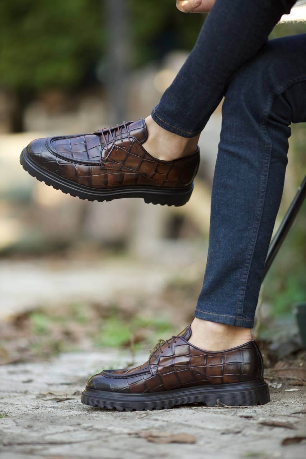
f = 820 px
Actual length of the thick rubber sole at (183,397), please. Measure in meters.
0.29 metres

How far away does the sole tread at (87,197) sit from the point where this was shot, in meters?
1.38 metres

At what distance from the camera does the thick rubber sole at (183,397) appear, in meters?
1.28 metres

